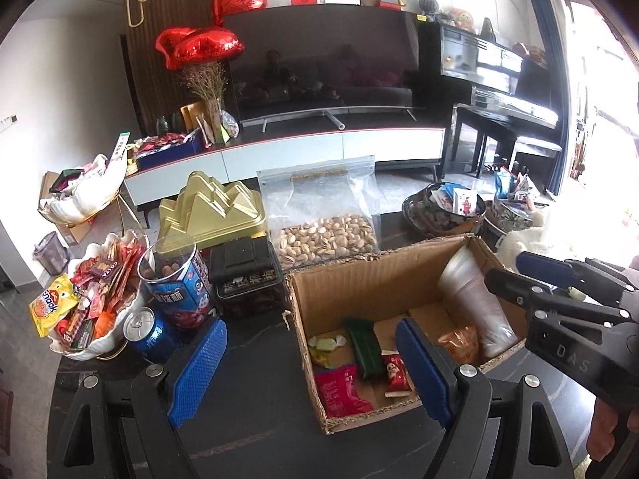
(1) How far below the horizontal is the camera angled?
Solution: Approximately 40°.
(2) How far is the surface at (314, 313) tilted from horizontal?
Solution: Approximately 89°.
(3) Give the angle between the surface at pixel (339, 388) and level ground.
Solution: Approximately 5°.
